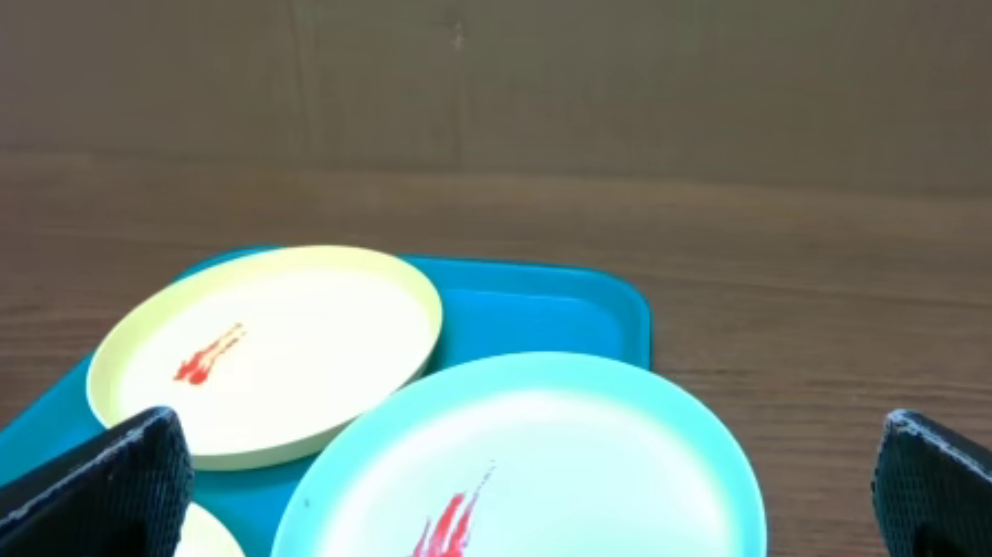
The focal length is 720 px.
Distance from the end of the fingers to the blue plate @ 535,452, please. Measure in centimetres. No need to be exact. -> About 25 cm.
